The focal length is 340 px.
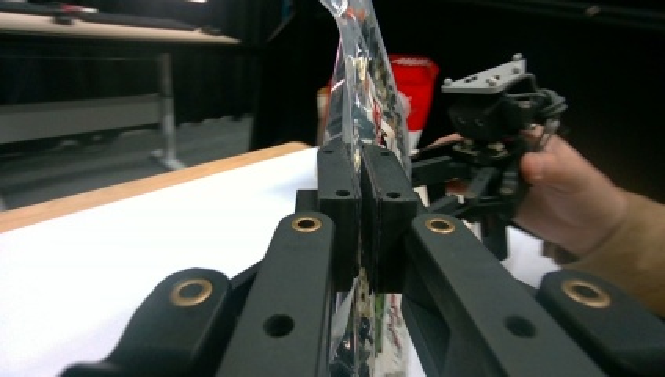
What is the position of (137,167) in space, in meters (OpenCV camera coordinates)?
(-1.040, -0.110, 1.814)

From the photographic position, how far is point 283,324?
0.054 metres

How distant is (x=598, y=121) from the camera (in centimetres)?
81.8

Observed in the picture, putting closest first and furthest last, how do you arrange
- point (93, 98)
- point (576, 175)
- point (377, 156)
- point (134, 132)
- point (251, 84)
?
point (377, 156) → point (576, 175) → point (93, 98) → point (134, 132) → point (251, 84)

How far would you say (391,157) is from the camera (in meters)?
0.106

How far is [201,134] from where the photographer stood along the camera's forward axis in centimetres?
230.7

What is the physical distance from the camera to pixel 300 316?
5.3 centimetres

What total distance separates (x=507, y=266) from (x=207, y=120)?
236.6cm

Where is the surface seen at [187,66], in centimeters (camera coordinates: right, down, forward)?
(-91.2, -76.8, 214.8)

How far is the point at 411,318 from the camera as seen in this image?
0.083m

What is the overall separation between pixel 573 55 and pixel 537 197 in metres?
0.740

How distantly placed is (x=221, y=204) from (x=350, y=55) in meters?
0.378

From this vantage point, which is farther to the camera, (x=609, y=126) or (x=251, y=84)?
(x=251, y=84)

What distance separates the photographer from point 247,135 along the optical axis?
2.433 m

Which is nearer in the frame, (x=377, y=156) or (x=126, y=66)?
(x=377, y=156)

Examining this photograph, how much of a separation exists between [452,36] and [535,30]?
0.680ft

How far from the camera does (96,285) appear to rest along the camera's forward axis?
311 mm

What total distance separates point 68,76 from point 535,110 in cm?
195.0

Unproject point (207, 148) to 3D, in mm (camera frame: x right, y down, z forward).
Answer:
(-767, -245, 2115)

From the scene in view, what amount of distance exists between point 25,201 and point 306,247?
183.2cm

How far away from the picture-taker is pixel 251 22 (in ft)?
6.996

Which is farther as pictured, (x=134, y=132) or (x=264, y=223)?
(x=134, y=132)

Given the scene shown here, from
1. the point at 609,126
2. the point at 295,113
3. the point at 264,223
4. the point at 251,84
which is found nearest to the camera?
the point at 264,223
